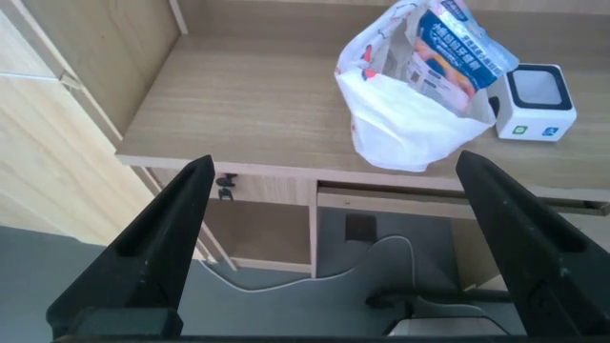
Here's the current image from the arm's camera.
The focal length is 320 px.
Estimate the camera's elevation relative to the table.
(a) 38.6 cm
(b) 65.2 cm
a
